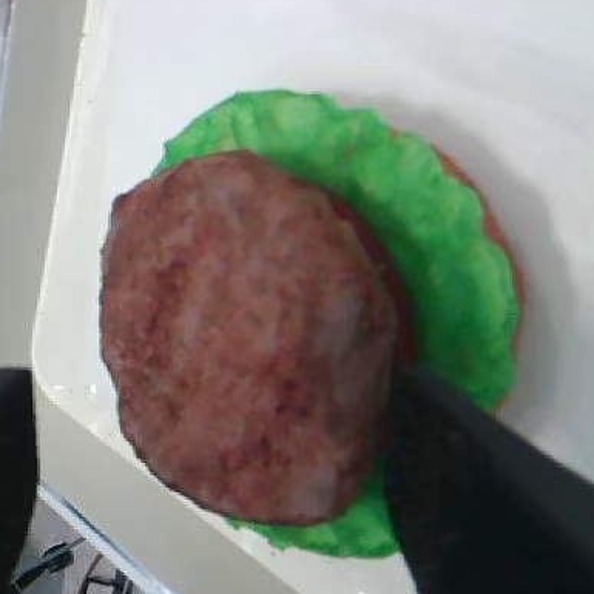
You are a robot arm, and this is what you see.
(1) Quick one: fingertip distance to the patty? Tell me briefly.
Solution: The patty sits 1.8 inches from the gripper's fingertips.
